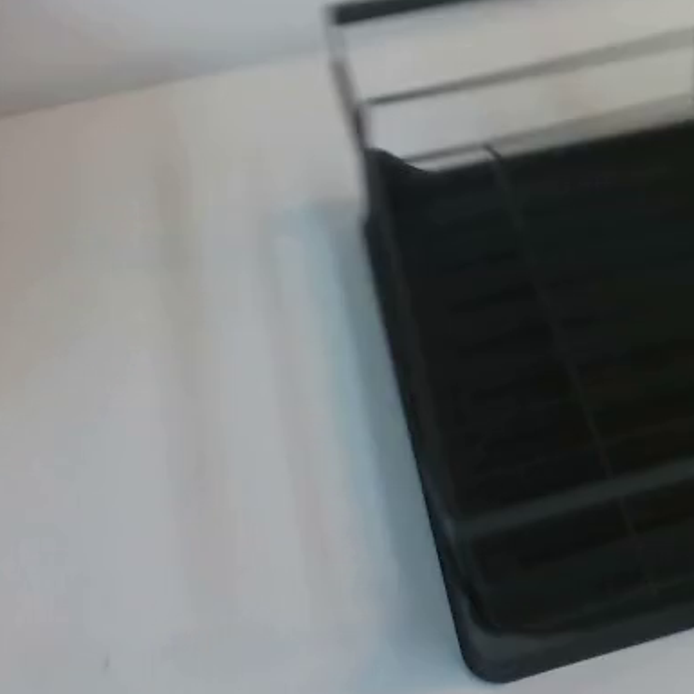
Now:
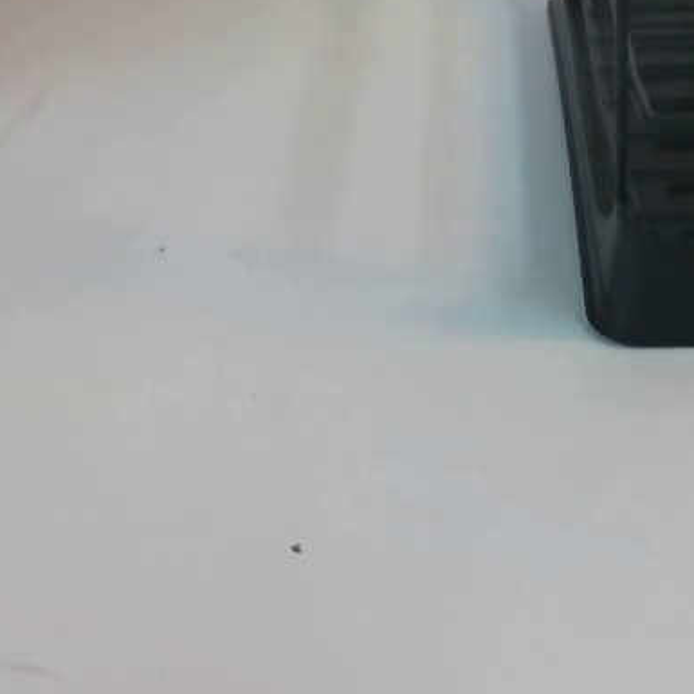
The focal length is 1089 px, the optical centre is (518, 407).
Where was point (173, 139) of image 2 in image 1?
[69, 495]
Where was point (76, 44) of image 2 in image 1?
out of view
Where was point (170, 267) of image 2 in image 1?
[123, 670]
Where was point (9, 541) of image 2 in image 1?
out of view
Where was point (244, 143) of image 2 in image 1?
[135, 484]
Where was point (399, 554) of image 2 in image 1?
out of view
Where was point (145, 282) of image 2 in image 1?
out of view
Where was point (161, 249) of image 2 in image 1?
[108, 649]
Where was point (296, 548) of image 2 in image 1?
out of view
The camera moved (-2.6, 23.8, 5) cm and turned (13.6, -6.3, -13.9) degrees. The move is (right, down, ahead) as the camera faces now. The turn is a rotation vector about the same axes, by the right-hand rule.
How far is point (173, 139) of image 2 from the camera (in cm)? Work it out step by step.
Match in image 1: (69, 495)
Lens distortion: small
Without the rotation = (69, 495) rotated by (-13.6, 6.3, 13.9) degrees = (151, 655)
Disparity in y = 655 − 139 = 516 px
Pixels from centre = 655 − 407 = 248 px
Depth = (focal length × move down − pixels from centre × move ahead) ÷ disparity = (1089 × 23.8 − 248 × 5) ÷ 516 = (25918.2 − 1240) ÷ 516 = 24678.2 ÷ 516 = 47.8 cm
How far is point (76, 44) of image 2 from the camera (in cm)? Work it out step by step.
Match in image 1: out of view, so can't triangulate
Estimated depth ≈ 56.0 cm
